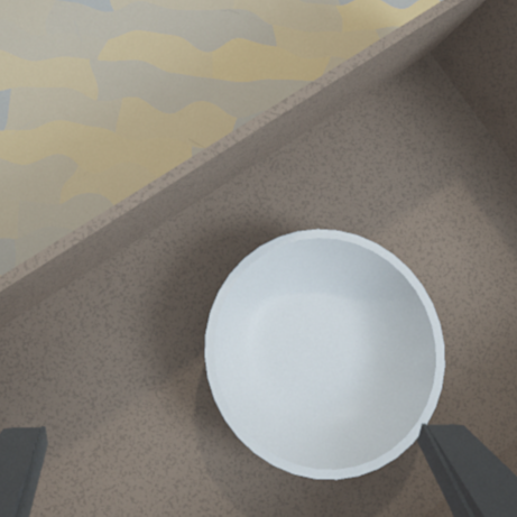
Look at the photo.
Input: Tell me how to nudge the arm so it's aiming right at point (52, 172).
Output: 0.059 m left and 0.003 m up, then it's aligned.
Input: Determine how far the end effector tips are from point (434, 46).
Output: roughly 0.196 m
Input: Lining up with point (439, 82) — what's the left/right and up/down move for the gripper?
Output: I'd say 0.101 m right and 0.030 m up.
Input: How far apart sideways are the gripper tips and the bin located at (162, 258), and in what direction?
Output: 0.016 m left or so.
